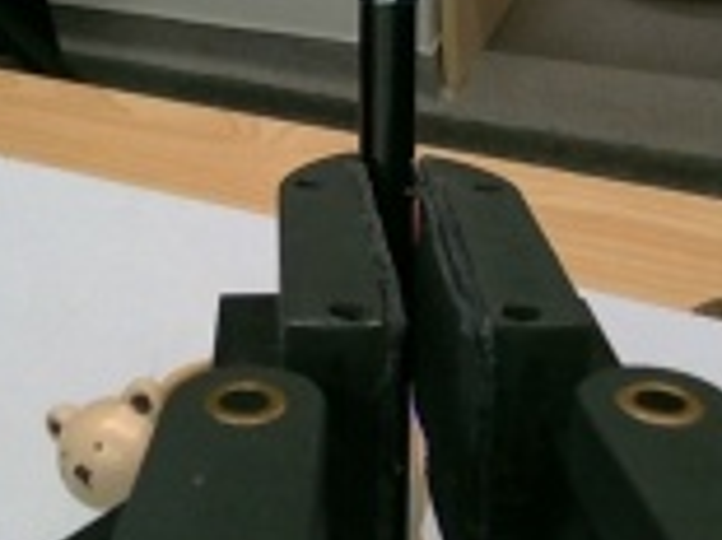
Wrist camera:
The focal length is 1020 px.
pixel (x=551, y=533) z-depth ... 0.080 metres.
farther-by pixel (x=295, y=44) vs pixel (x=183, y=430) ... 1.692 metres.
distance camera to pixel (x=295, y=519) ... 0.061 metres.
pixel (x=58, y=253) depth (from camera) ... 0.437 metres.
pixel (x=286, y=104) depth (from camera) ... 1.651 metres.
direct distance pixel (x=286, y=104)–pixel (x=2, y=370) ... 1.303 metres.
